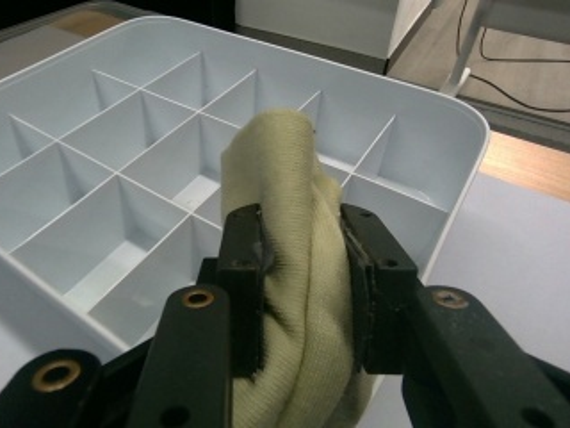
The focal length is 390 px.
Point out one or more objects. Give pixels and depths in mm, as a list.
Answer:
- cloth [293,268]: 80 mm

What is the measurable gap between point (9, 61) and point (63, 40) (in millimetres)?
72

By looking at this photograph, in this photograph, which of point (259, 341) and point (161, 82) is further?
point (161, 82)

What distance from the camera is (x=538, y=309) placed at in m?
0.248

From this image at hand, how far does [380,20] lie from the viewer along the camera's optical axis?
1.864 meters

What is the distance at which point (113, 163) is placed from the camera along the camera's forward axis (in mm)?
305

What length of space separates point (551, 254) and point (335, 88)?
7.55 inches

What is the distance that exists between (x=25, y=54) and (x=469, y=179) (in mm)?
522

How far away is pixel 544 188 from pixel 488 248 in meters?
0.121

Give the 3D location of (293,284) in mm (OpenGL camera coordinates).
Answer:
(1, -14, -79)

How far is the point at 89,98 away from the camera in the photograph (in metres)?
0.331

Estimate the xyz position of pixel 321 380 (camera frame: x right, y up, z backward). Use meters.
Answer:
(0.007, -0.033, -0.076)

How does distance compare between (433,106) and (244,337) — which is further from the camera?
(433,106)

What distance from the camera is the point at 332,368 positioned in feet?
0.251

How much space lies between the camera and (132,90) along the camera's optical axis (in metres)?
0.310

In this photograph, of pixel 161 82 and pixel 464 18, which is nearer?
pixel 161 82

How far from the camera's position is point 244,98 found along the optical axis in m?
0.326

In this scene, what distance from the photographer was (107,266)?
255 mm
